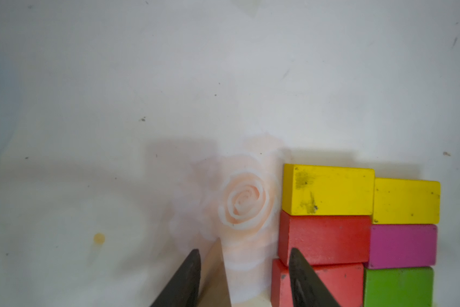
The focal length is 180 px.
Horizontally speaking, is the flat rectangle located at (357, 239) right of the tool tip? Yes.
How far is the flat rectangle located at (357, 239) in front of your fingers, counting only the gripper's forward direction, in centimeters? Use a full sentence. In the pointing direction, the distance still to close between the jaws and the flat rectangle located at (357, 239) is 2.4 centimeters.
